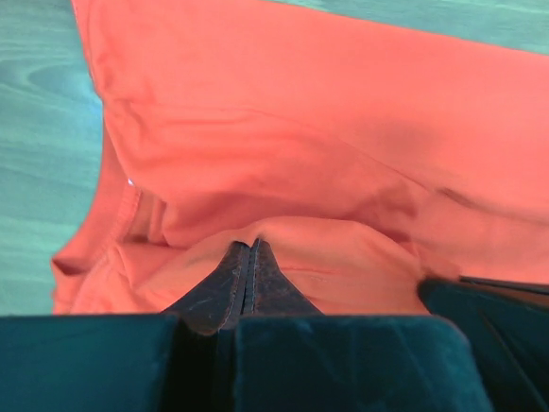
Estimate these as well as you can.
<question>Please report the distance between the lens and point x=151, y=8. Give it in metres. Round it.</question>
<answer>Estimated at 0.22 metres.</answer>
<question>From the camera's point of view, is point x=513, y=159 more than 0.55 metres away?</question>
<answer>no</answer>
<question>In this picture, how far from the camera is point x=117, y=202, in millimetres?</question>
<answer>It's about 235 millimetres away.</answer>
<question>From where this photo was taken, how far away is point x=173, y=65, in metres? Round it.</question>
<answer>Approximately 0.22 metres.</answer>
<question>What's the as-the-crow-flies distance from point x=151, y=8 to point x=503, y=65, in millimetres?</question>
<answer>227 millimetres or so.</answer>
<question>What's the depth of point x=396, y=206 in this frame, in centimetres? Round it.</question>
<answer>It's 25 centimetres away.</answer>
